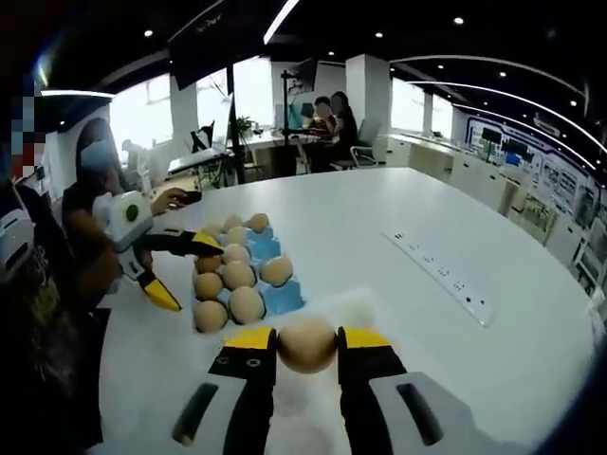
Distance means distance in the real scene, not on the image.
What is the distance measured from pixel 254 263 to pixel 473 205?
2.640 ft

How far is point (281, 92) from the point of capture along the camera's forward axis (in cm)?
370.0

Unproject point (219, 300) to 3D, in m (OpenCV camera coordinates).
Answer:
(-0.108, 0.081, 0.221)

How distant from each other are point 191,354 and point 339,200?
505 millimetres

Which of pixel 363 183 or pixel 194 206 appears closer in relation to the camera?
pixel 194 206

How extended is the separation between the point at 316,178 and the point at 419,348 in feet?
2.181

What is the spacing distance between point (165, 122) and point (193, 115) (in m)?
0.692

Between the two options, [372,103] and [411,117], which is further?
[411,117]

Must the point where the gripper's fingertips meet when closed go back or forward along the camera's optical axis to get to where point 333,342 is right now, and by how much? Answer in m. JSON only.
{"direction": "back", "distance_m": 0.026}

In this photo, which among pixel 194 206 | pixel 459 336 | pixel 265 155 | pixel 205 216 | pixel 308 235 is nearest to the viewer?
pixel 459 336

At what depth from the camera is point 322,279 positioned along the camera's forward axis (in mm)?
302

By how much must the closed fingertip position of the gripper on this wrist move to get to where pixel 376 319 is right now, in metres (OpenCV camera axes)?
(0.067, 0.041, 0.075)

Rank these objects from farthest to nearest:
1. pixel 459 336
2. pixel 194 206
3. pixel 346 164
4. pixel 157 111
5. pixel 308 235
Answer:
pixel 157 111
pixel 346 164
pixel 194 206
pixel 308 235
pixel 459 336

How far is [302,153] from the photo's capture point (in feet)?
7.061

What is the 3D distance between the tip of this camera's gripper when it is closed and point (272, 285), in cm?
14.3

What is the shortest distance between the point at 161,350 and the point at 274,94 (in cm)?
486.4

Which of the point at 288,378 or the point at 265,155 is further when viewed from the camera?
the point at 265,155

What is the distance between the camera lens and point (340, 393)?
0.444 ft

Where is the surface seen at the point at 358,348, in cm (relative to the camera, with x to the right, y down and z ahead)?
(2.4, 5.4, 8.2)

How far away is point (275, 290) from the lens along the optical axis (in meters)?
0.249

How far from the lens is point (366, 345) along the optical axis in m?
0.084

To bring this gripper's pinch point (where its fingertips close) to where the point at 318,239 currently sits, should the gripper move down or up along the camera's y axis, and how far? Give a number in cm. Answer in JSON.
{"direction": "up", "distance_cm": 4.7}

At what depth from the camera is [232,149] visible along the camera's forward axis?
81.7 centimetres

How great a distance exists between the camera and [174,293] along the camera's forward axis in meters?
0.265

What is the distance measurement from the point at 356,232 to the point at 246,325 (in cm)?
29.3

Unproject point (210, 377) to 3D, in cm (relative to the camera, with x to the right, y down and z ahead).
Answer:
(-3.5, 5.2, 5.3)

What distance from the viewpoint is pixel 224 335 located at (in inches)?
7.25
